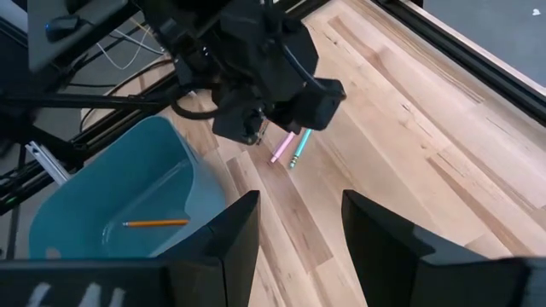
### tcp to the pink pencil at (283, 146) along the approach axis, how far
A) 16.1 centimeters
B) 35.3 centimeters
B)

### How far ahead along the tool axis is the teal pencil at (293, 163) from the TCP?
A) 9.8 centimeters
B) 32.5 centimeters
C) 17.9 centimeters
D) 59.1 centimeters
B)

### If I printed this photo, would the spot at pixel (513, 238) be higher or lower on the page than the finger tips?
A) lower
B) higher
A)

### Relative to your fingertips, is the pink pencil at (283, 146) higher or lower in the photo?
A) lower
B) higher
B)

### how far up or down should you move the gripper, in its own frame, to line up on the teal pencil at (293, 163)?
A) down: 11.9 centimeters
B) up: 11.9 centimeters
A)

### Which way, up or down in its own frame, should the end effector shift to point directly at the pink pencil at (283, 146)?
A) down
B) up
A)

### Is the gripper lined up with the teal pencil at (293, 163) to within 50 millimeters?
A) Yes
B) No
B)

